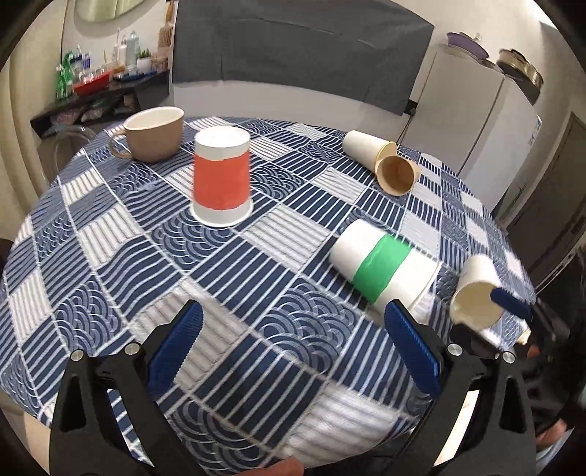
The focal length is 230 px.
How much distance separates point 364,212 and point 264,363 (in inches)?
9.37

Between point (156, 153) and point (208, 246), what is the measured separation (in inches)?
7.44

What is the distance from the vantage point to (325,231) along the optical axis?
26.6cm

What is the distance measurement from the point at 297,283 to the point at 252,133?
33.9 centimetres

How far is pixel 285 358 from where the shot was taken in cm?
16.0

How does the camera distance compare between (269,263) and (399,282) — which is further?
(269,263)

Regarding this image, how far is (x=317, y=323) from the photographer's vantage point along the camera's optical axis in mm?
187

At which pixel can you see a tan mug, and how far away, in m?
(156,134), 0.249 m

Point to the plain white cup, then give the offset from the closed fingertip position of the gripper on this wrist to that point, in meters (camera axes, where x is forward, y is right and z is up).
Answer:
(476,297), offset (0.065, 0.221, -0.035)

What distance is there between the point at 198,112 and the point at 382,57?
0.911 meters

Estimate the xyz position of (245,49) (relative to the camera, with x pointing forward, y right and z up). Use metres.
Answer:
(0.683, -0.193, 0.792)

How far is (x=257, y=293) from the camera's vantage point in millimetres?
195

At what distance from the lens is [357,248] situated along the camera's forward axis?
0.192m

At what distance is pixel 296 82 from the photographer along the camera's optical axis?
836 millimetres

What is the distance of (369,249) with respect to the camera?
0.610 feet

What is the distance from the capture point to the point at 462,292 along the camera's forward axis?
203 millimetres

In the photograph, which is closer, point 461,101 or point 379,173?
point 379,173

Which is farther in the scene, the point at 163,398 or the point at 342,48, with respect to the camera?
the point at 342,48

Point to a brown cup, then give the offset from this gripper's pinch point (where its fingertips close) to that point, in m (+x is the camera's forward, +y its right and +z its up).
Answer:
[397,176], offset (0.236, 0.192, 0.148)

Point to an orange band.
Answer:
(222,181)

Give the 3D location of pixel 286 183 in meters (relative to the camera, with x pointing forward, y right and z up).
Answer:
(0.316, -0.007, 0.078)
